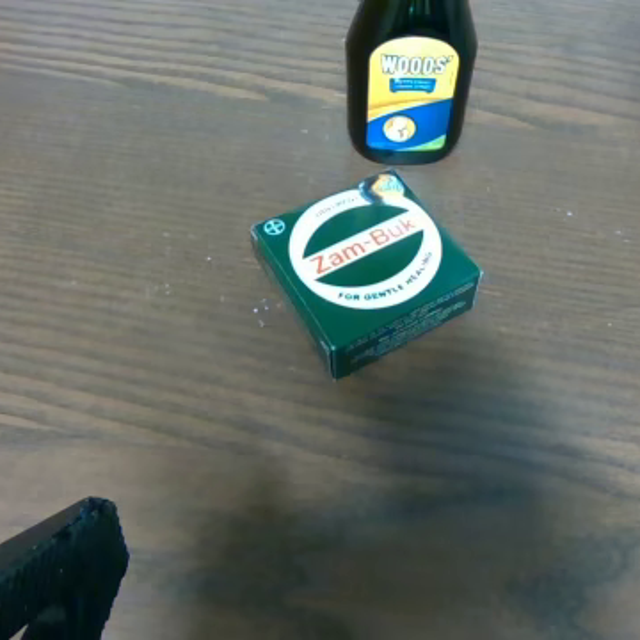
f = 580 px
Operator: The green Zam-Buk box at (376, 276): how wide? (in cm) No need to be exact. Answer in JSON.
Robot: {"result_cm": 6}
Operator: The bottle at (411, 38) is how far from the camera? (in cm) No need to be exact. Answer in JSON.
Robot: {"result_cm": 22}
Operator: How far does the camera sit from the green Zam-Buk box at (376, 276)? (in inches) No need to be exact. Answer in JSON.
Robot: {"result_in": 8}
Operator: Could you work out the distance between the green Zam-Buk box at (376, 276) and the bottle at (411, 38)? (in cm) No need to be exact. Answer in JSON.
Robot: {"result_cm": 9}
